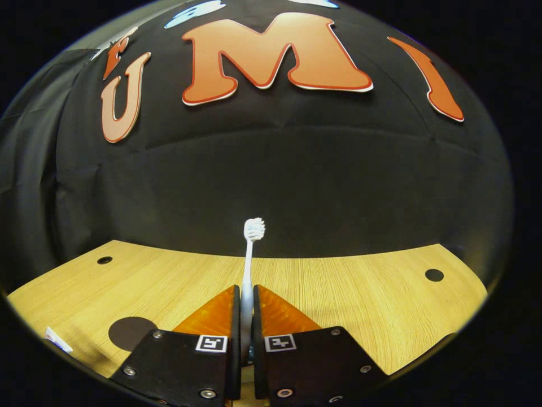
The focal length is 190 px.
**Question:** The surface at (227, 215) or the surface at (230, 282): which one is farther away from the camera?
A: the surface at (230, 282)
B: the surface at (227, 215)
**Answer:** B

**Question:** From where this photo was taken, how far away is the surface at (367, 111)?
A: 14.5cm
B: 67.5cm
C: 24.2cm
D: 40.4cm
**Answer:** C

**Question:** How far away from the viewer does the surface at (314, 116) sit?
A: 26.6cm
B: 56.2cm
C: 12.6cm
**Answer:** A

